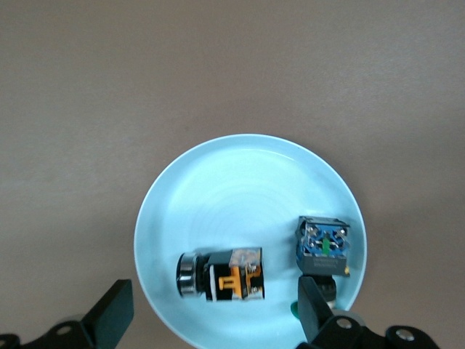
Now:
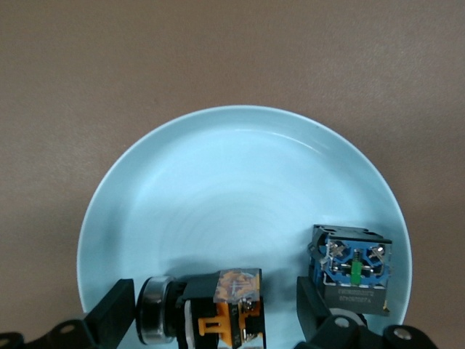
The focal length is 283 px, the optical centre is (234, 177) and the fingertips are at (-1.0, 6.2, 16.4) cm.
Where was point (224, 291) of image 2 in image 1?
[236, 260]
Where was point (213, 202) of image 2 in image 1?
[227, 200]
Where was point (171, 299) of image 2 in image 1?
[199, 266]
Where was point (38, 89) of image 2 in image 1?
[103, 122]
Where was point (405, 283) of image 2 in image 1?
[361, 256]
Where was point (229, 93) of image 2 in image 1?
[237, 123]
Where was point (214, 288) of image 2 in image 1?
[229, 258]
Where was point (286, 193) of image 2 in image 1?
[279, 193]
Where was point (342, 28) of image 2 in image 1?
[317, 76]
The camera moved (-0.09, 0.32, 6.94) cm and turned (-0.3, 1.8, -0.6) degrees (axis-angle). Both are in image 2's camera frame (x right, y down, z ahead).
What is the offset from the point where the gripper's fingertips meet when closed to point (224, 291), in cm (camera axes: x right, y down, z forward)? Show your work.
Match in image 1: (236, 260)
Lens distortion: small
Without the rotation = (236, 260) rotated by (0.3, -1.8, 0.6) degrees = (226, 258)
Disparity in y = 258 − 291 = -33 px
Pixels from centre = 258 − 177 = 81 px
Depth = (focal length × move down − pixels from centre × move ahead) / disparity = (283 × 0.32 − 81 × 6.94) / (-33) = (90.56 − 562.14) / (-33) = -471.58 / (-33) = 14.3 cm
Right of the camera = (x − centre x) × depth / focal length = (224 − 234) × 14.3 / 283 = -0.5 cm
Down from the camera = (y − centre y) × depth / focal length = (291 − 177) × 14.3 / 283 = 5.8 cm
From the fingertips = (right, down, depth) − fingertips = (-0.5, 5.8, 14.3) − (-1.0, 6.2, 16.4) = (0.5, -0.4, -2.1) cm
Between the fingers? yes
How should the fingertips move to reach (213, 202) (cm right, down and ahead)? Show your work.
Match in image 1: (227, 200)
Lens distortion: small
Without the rotation = (227, 200) rotated by (0.3, -1.8, 0.6) degrees = (218, 198)
Disparity in x = 218 − 213 = 5 px, too small to triangulate
Depth by eye ≈ 16.9 cm
Right of the camera = (x − centre x) × depth / focal length = (213 − 234) × 16.9 / 283 = -1.3 cm
Down from the camera = (y − centre y) × depth / focal length = (202 − 177) × 16.9 / 283 = 1.5 cm
From the fingertips = (right, down, depth) − fingertips = (-1.3, 1.5, 16.9) − (-1.0, 6.2, 16.4) = (-0.3, -4.7, 0.5) cm
Between the fingers? no
